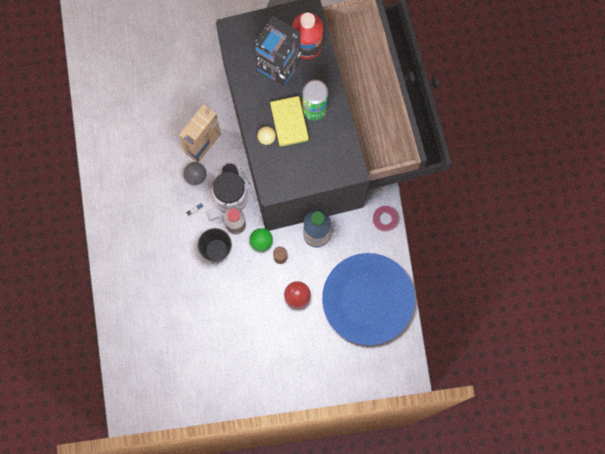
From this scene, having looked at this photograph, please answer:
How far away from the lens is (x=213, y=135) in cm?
298.5

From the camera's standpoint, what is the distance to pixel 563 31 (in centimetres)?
397.6

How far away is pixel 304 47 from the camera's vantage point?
271.3cm

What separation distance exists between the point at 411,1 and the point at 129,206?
4.646ft

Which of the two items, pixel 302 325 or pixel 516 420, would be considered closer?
pixel 302 325

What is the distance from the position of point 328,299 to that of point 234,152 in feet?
1.403

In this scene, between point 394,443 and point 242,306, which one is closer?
point 242,306

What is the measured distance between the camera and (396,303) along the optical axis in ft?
9.721

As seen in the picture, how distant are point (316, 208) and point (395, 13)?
514 mm

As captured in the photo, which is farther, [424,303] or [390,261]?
[424,303]

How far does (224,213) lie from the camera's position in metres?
3.011

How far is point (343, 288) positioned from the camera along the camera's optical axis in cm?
297.2

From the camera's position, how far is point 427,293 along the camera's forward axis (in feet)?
12.504

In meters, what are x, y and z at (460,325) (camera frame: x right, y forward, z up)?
(0.479, 3.792, -0.300)

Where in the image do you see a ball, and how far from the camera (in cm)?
[261,239], 294.1 cm

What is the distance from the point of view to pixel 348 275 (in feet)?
9.756

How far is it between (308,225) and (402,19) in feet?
1.768

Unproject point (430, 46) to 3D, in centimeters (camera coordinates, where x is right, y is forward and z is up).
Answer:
(40.7, 396.5, 57.3)
